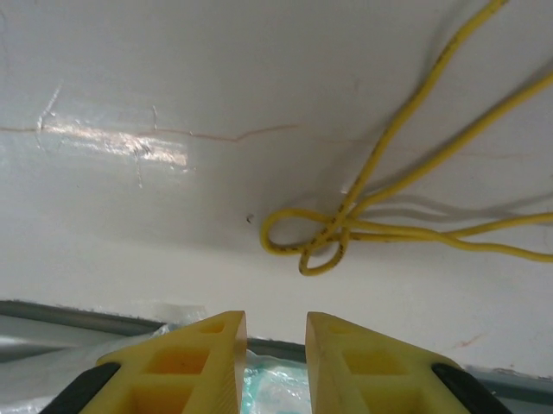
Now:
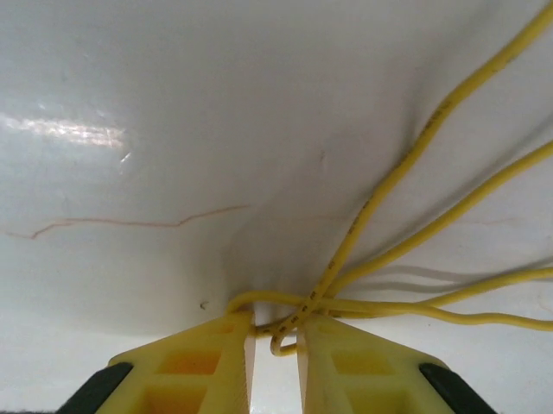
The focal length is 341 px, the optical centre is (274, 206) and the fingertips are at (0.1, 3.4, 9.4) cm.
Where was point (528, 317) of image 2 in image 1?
[530, 250]
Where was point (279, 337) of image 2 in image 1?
[305, 258]
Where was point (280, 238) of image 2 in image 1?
[316, 158]
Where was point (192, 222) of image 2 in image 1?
[248, 139]
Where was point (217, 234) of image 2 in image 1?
[266, 151]
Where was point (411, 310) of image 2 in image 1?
[426, 238]
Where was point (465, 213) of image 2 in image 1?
[466, 144]
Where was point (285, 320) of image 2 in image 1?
[308, 241]
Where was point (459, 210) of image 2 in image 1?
[461, 141]
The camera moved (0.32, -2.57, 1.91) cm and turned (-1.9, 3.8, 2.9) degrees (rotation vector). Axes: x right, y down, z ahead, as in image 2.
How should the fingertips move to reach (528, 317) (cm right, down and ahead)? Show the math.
In image 1: (530, 250)
Lens distortion: small
Corrected for the turn = (530, 250) rotated by (1.9, -3.8, -2.9) degrees = (497, 225)
Shift in y = 225 - 317 = -92 px
Pixels from centre = 225 - 206 = 19 px
Depth = (focal length * move down - pixels from centre * move ahead) / shift = (341 * (-2.57) - 19 * 1.91) / (-92) = (-876.37 - 36.29) / (-92) = -912.66 / (-92) = 9.9 cm
Right of the camera = (x - centre x) * depth / focal length = (528 - 274) * 9.9 / 341 = 7.4 cm
Down from the camera = (y - centre y) * depth / focal length = (317 - 206) * 9.9 / 341 = 3.2 cm
From the fingertips = (right, down, depth) - fingertips = (7.4, 3.2, 9.9) - (0.1, 3.4, 9.4) = (7.3, -0.2, 0.5) cm
Between the fingers? no
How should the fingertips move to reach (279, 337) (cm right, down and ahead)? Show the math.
In image 1: (305, 258)
Lens distortion: small
Corrected for the turn = (305, 258) rotated by (1.9, -3.8, -2.9) degrees = (285, 245)
Shift in y = 245 - 337 = -92 px
Pixels from centre = 245 - 206 = 39 px
Depth = (focal length * move down - pixels from centre * move ahead) / shift = (341 * (-2.57) - 39 * 1.91) / (-92) = (-876.37 - 74.49) / (-92) = -950.86 / (-92) = 10.3 cm
Right of the camera = (x - centre x) * depth / focal length = (279 - 274) * 10.3 / 341 = 0.2 cm
Down from the camera = (y - centre y) * depth / focal length = (337 - 206) * 10.3 / 341 = 4.0 cm
From the fingertips = (right, down, depth) - fingertips = (0.2, 4.0, 10.3) - (0.1, 3.4, 9.4) = (0.1, 0.6, 0.9) cm
Between the fingers? maybe
